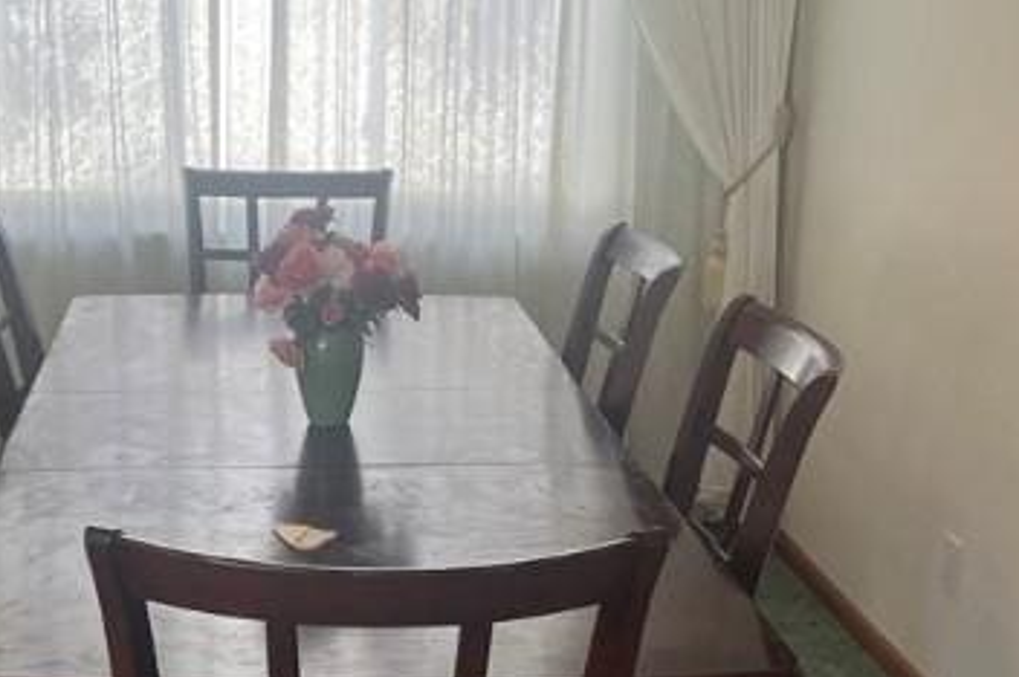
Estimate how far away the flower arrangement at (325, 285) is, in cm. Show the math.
Edges: (257, 305), (397, 248)
True size ≈ 23.6 cm
Size in the image = √((397 − 257)² + (305 − 248)²) = 151 px
Focal length ≈ 1510 px
Distance = focal length × true size ÷ size in the image = 1510 × 23.6 ÷ 151 = 236.0 cm
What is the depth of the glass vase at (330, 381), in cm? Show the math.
Edges: (331, 331), (330, 432)
True size ≈ 15.9 cm
Size in the image = √((331 − 330)² + (432 − 331)²) = 101 px
Distance = focal length × true size ÷ size in the image = 1510 × 15.9 ÷ 101 = 237.7 cm
